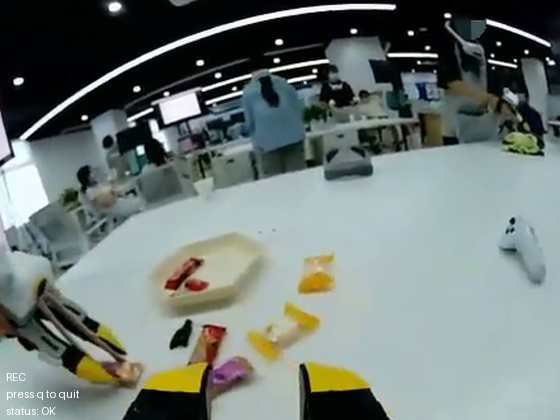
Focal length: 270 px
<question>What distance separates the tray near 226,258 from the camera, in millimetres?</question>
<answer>Approx. 503 mm.</answer>
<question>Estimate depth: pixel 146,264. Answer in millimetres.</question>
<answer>Approx. 576 mm.</answer>
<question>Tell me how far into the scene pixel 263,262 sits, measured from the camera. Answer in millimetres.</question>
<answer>Approx. 472 mm.</answer>
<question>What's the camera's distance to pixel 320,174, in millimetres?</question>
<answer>Approx. 991 mm.</answer>
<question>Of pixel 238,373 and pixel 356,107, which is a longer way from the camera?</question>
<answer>Pixel 356,107.</answer>
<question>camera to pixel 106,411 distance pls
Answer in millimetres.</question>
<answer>Approx. 195 mm.</answer>
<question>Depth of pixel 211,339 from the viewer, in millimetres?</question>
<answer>Approx. 287 mm.</answer>
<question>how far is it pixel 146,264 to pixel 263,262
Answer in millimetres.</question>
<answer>Approx. 309 mm.</answer>
